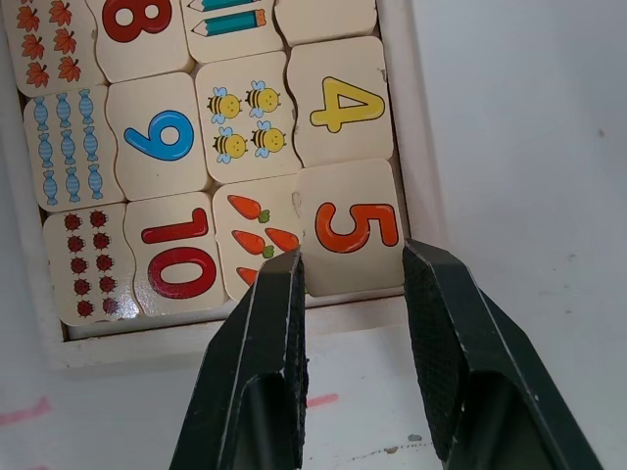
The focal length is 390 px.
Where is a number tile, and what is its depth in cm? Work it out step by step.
Position in the image: (351, 247)
Endpoints: (342, 164), (358, 291)
Apparent size = sqrt((358 - 342)**2 + (291 - 164)**2) = 128 px
Actual size ~ 3.4 cm
Depth = focal length * actual size / apparent size = 390 * 3.4 / 128 = 10.4 cm
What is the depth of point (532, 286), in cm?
11.3
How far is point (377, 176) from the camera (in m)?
0.101
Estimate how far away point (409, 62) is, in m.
0.109
